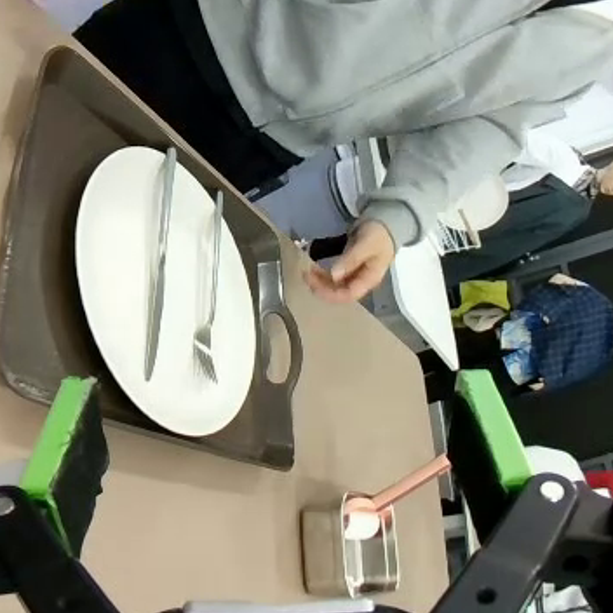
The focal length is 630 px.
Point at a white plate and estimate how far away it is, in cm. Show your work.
Pixel: (121, 204)
Edges: (130, 149), (201, 434)
Span in pixels = sqrt((201 - 130)^2 + (434 - 149)^2) = 294 px
True span: about 25.0 cm
Depth = focal length * true span / span in pixels = 630 * 25.0 / 294 = 53.6 cm
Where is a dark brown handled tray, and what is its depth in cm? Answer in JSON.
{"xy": [82, 119], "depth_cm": 52.2}
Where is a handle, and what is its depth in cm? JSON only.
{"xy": [387, 497], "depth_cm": 68.1}
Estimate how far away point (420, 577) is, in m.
0.938
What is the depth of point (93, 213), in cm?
47.2
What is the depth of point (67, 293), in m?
0.447
